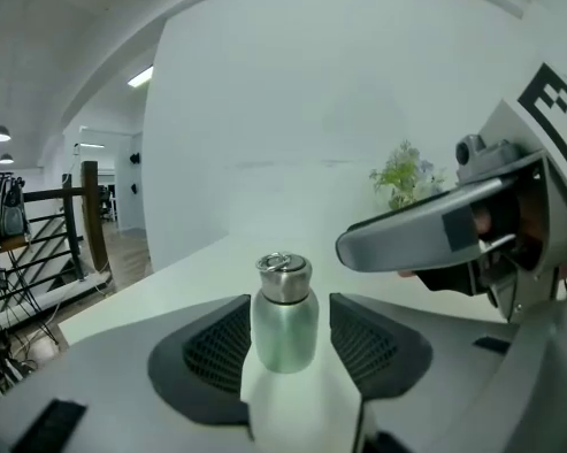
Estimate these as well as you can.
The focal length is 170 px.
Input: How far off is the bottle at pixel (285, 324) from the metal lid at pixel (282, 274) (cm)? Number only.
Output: 5.4
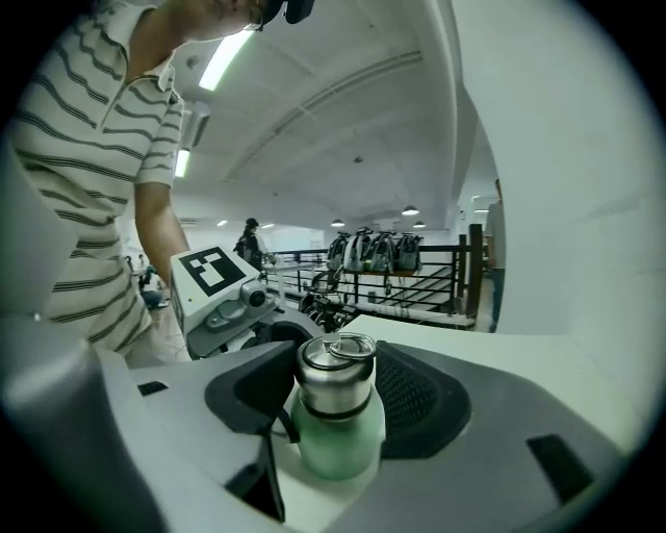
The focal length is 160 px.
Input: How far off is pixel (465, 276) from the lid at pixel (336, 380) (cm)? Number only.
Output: 364.4
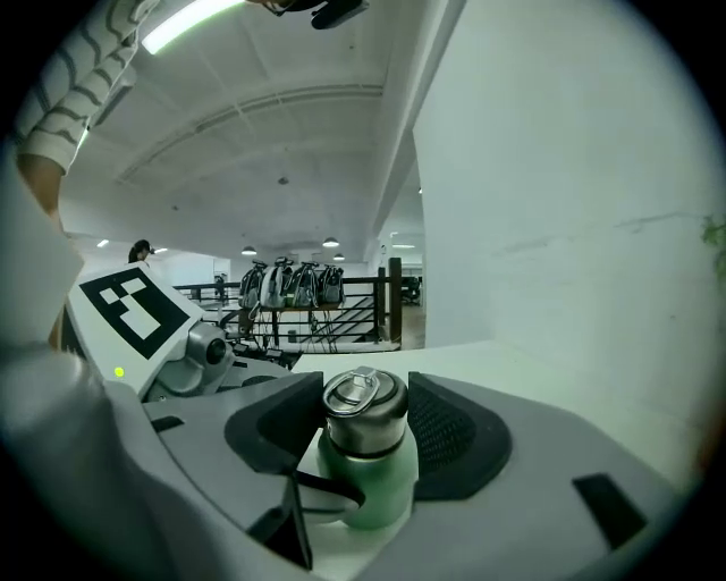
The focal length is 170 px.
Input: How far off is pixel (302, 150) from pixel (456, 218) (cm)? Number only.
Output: 354.8
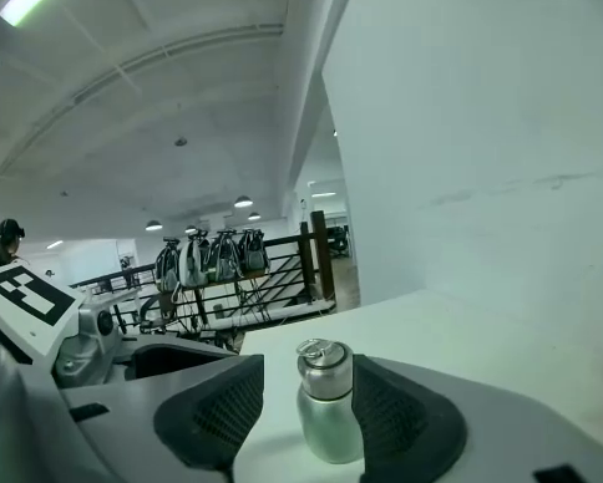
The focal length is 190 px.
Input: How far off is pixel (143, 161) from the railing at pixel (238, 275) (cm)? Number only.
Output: 440.5
